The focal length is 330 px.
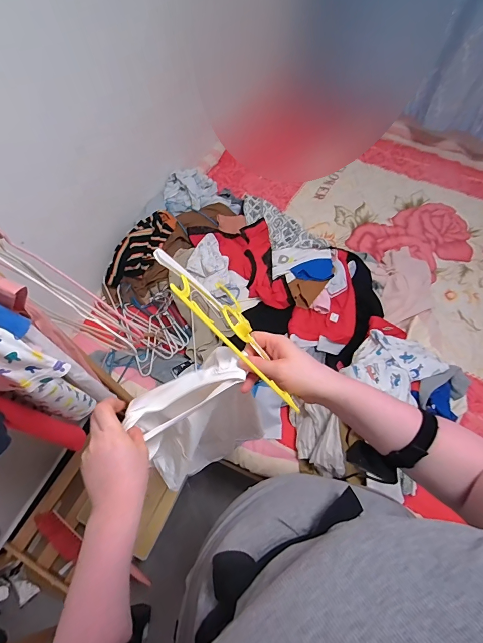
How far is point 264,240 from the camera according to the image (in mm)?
1266

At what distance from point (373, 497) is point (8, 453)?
1.288m

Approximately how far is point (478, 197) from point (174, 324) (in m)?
1.499

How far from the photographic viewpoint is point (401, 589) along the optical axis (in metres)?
0.209

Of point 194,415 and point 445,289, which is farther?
point 445,289

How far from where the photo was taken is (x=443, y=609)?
193 millimetres

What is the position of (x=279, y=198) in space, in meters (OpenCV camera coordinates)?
(0.173, -0.567, 1.511)

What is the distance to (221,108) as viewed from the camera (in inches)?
57.16

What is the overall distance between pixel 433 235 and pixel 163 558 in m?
1.676

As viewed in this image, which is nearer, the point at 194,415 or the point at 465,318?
the point at 194,415

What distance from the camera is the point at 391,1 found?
129.9cm

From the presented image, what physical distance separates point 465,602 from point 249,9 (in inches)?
69.38

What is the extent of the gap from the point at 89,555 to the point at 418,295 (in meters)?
1.190

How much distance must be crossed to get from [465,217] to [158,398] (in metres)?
1.605

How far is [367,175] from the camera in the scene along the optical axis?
61.16 inches

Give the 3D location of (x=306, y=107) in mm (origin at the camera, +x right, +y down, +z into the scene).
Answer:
(315, -1032, 1589)

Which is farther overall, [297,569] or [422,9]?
[422,9]

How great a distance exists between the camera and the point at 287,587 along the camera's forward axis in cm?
24.3

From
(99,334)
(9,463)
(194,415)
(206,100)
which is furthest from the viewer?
(206,100)

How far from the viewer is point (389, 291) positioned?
3.709ft

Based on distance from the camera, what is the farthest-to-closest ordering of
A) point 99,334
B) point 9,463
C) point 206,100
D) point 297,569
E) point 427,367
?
point 206,100
point 9,463
point 99,334
point 427,367
point 297,569

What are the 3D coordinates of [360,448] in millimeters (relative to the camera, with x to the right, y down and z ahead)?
(158, 169, 438)

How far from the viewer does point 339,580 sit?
0.227m
